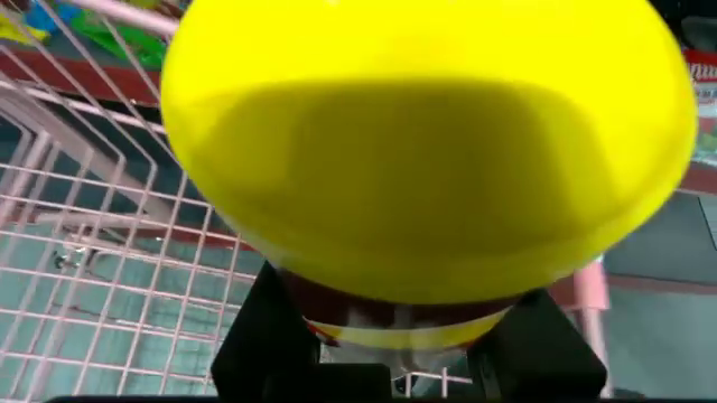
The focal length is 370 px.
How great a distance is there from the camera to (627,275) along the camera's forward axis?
906 millimetres

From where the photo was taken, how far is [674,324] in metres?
0.950

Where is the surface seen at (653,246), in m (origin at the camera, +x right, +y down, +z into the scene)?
(0.761, 0.099, 0.946)

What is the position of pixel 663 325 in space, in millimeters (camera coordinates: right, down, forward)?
(784, 302, 943)

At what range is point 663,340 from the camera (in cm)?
93.2

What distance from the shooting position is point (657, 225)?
97.6 cm

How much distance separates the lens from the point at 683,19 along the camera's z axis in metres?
0.593

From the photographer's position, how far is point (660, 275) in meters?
0.919

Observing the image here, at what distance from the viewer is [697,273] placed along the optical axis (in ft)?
3.104

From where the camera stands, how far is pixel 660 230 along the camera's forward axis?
3.186 feet

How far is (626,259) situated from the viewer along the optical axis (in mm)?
913
